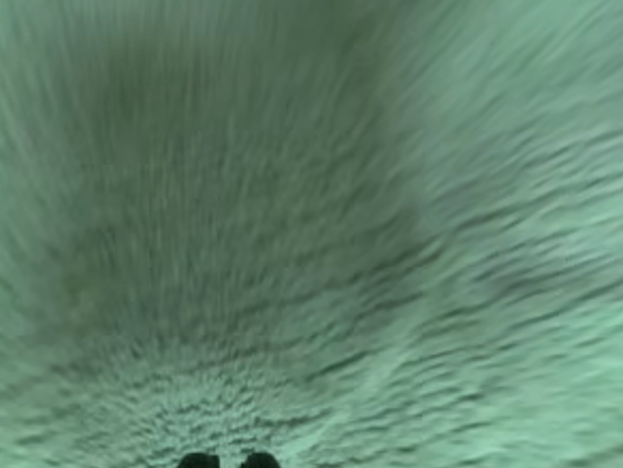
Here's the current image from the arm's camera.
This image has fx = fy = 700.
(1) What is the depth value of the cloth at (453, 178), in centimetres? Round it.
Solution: 15
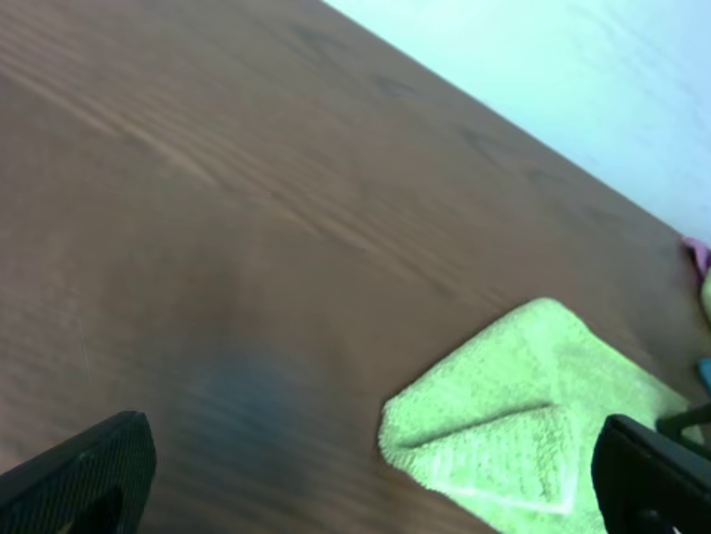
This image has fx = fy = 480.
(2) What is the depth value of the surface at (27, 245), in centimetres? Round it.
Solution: 22
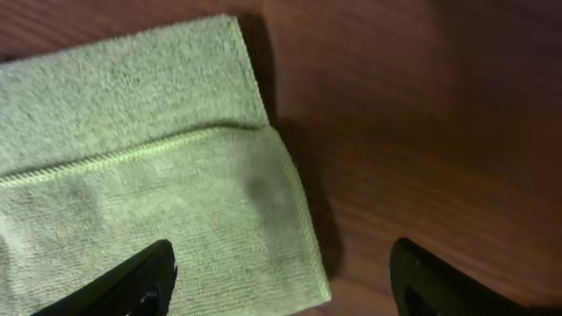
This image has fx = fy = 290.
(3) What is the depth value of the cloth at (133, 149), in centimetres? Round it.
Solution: 14
